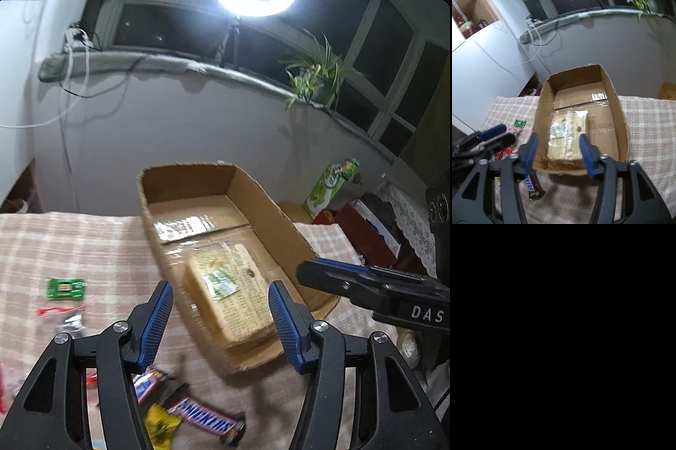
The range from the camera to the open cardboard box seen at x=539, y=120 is 23.2 cm.
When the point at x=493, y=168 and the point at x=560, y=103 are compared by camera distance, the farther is the point at x=560, y=103.
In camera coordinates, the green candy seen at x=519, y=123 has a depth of 31.4 cm.
